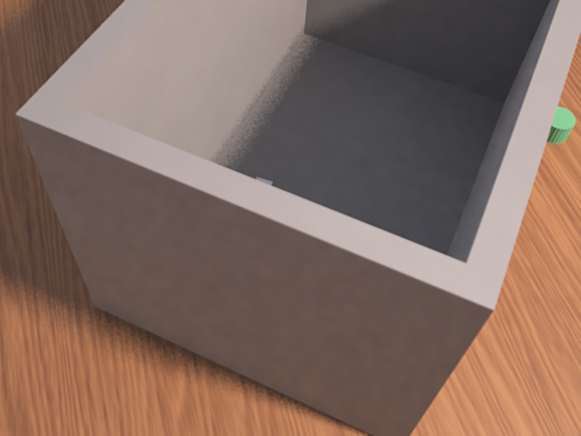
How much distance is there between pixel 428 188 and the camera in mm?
472

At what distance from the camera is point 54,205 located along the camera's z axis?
1.056 ft

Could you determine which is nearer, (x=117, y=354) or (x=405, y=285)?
(x=405, y=285)

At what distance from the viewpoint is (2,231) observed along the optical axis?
437 mm

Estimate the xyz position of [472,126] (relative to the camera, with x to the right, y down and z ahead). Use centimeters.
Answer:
(13.8, -7.0, 50.8)

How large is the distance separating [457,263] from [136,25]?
178mm

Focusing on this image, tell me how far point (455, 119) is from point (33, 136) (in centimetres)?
33.2

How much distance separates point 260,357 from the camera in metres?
0.358

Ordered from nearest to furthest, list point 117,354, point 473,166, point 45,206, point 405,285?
point 405,285
point 117,354
point 45,206
point 473,166

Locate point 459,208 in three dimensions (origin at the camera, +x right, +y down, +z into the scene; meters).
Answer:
(0.117, -0.007, 0.464)

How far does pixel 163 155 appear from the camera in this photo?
0.262 m

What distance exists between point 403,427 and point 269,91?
27.8 cm

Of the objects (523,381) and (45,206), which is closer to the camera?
(523,381)

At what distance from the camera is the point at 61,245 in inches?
17.07

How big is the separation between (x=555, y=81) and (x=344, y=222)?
0.126 meters

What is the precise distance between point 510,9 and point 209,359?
1.017 ft

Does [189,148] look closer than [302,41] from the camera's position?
Yes

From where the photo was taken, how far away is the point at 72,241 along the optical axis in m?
0.347

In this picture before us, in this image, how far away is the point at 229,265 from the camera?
292 mm

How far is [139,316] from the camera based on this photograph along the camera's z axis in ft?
1.279

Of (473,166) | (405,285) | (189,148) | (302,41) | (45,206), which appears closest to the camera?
(405,285)

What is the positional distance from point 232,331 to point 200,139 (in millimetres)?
140

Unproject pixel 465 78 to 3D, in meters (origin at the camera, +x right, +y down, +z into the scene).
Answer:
(0.137, -0.109, 0.522)
